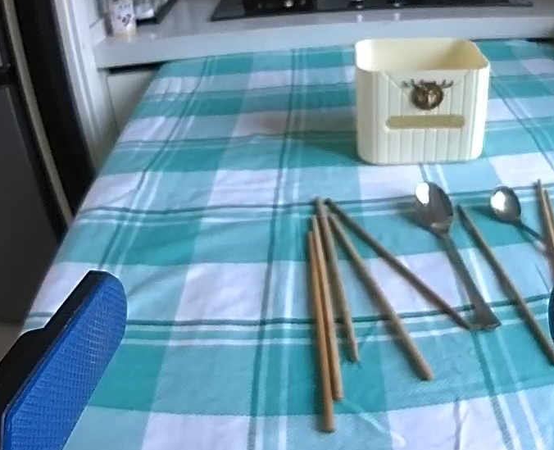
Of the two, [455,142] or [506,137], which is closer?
[455,142]

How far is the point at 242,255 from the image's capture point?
0.509 metres

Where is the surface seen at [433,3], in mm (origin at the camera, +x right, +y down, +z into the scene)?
(354, -498, 1031)

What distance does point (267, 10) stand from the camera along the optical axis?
1077mm

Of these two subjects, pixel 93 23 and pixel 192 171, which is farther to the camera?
pixel 93 23

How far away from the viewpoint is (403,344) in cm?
39.6

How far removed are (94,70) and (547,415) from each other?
100.3 cm

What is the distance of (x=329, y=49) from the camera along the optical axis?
0.972 metres

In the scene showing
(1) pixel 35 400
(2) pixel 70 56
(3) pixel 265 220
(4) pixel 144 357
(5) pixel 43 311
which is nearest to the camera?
(1) pixel 35 400

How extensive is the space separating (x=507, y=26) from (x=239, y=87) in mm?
586

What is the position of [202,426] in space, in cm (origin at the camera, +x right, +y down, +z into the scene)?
(-5.7, 15.1, 35.4)

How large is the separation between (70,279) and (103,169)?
0.221 m

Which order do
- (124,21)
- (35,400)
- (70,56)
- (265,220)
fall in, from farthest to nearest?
(124,21)
(70,56)
(265,220)
(35,400)

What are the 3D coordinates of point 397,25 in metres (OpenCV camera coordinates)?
(0.241, -0.401, 0.945)

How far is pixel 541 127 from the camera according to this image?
64.9 centimetres

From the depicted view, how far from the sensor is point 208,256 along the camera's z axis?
0.513 meters

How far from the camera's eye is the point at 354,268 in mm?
478

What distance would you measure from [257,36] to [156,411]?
801 millimetres

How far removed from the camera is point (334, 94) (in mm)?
801

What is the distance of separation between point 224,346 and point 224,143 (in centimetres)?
35.5

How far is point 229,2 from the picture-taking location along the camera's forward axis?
1158mm

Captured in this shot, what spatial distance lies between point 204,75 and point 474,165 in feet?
1.814

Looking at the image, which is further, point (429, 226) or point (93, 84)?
point (93, 84)
